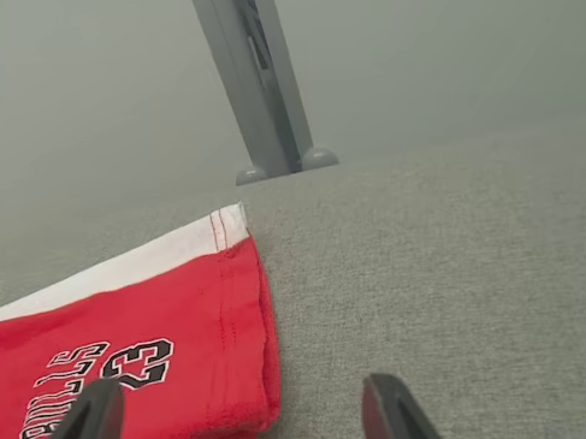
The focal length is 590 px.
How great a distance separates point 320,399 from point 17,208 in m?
0.68

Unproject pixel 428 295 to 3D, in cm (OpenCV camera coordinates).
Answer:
(5.1, 2.9, 23.1)

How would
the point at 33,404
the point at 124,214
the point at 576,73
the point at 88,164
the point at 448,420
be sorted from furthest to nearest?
the point at 88,164
the point at 576,73
the point at 124,214
the point at 33,404
the point at 448,420

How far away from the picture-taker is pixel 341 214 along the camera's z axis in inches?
12.11

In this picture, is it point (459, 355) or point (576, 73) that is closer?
point (459, 355)

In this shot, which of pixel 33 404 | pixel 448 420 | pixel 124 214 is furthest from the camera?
pixel 124 214

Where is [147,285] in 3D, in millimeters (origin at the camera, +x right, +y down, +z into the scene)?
(-68, 30, 274)

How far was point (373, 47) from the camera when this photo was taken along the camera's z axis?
23.78 inches

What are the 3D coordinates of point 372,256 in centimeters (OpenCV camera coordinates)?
(3.4, 1.7, 26.3)

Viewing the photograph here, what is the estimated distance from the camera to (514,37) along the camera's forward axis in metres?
0.58

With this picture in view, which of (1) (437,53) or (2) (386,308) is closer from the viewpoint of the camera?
(2) (386,308)

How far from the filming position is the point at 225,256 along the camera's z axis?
0.28 meters

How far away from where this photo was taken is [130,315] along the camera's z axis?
0.842ft

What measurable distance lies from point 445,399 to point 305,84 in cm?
48.9

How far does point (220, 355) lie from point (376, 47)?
459mm

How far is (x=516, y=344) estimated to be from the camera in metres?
0.20

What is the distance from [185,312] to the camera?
0.24 metres

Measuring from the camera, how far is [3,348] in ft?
0.84

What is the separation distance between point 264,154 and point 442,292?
0.47m

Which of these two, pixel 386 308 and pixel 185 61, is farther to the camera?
pixel 185 61

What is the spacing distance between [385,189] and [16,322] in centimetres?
19.5

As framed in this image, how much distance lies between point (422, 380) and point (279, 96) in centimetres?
49.6

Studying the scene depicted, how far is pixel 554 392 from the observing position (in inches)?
6.97
